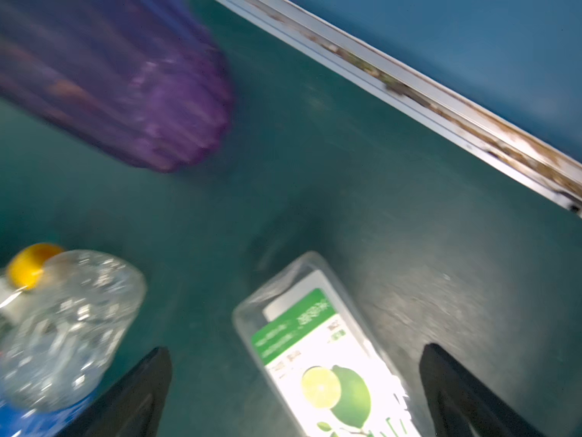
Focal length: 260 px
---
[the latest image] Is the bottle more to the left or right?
left
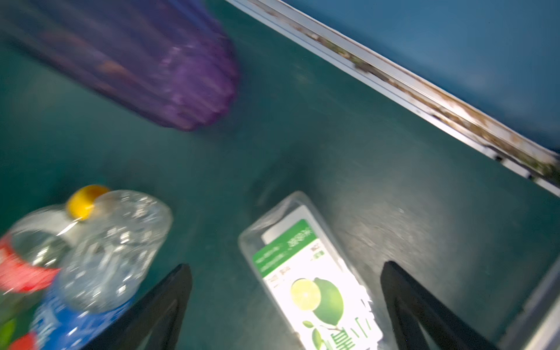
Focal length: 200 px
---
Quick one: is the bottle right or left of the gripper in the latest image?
left
